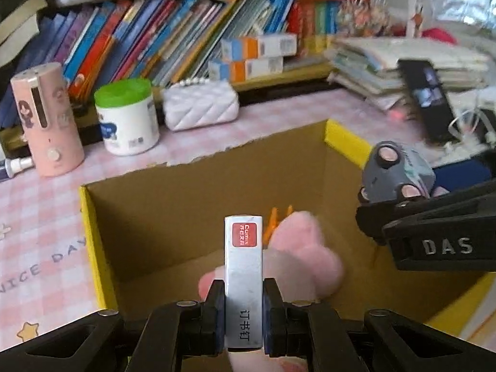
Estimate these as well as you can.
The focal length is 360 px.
- With the camera looking straight north, which compass direction, east or west, leads from the white quilted purse toward the pink plush toy?
= east
- If we want the white quilted purse and the pink plush toy less likely to touch, which way should the pink plush toy be nudged sideways in the picture, right or left?
= right
- Which way does the green-lidded tub seen at <126, 117> travel if it's shoved inward, toward the photo's middle, right or left?
= right
- Starting a slow downward pan at the top of the picture, which would a viewer see before the other: the pink cylinder seen at <47, 119> or the pink plush toy?
= the pink cylinder
- Which vertical edge of the picture, right or left, is furthest from the green-lidded tub seen at <126, 117>?
= right
- If a ripple spread out evenly in all directions from the camera, which object would it pass first, the pink plush toy or the white quilted purse?
= the pink plush toy
